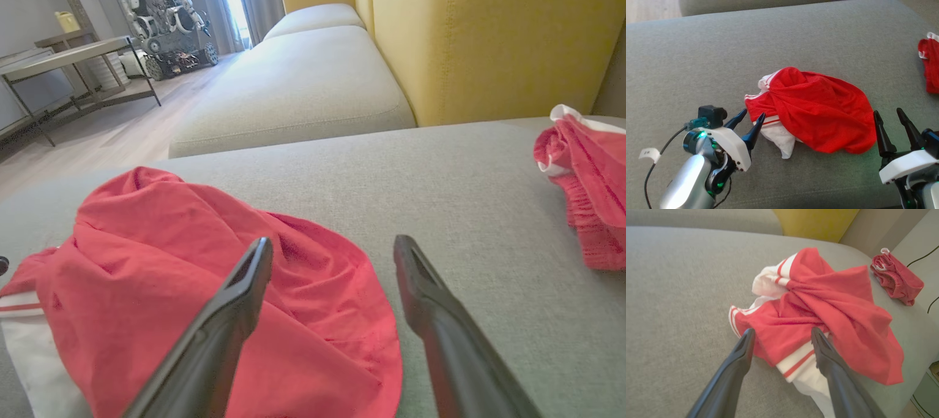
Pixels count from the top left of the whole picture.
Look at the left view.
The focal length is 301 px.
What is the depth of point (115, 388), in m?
0.152
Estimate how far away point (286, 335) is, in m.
0.179
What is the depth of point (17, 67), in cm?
172.1
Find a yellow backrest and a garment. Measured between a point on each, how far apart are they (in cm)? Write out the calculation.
Yellow backrest: pixel (487, 44), depth: about 47.8 cm
Garment: pixel (194, 271), depth: about 18.0 cm
Difference in the image plane: about 46.2 cm
Depth difference = 47.8 - 18.0 = 29.8 cm
Straight-line distance = sqrt(difference in the image plane^2 + depth difference^2) = sqrt(46.2^2 + 29.8^2) = 55.0 cm
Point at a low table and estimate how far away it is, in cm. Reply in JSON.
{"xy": [59, 57], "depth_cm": 166.9}
